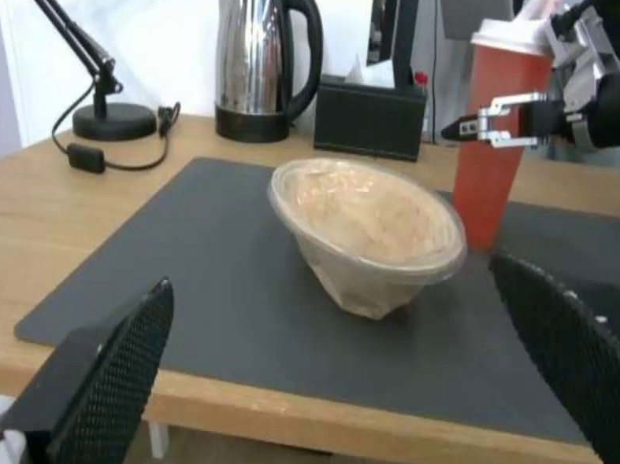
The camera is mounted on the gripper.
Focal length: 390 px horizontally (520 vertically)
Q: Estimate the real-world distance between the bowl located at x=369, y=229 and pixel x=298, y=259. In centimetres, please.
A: 8 centimetres
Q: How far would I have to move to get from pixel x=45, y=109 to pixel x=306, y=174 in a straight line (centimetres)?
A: 80 centimetres
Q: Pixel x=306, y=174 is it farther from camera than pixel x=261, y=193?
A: no
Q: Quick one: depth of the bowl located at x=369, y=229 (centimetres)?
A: 40 centimetres
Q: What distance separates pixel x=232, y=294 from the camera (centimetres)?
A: 32 centimetres
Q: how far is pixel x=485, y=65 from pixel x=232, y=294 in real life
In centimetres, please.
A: 31 centimetres
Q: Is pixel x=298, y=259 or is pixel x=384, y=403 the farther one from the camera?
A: pixel x=298, y=259
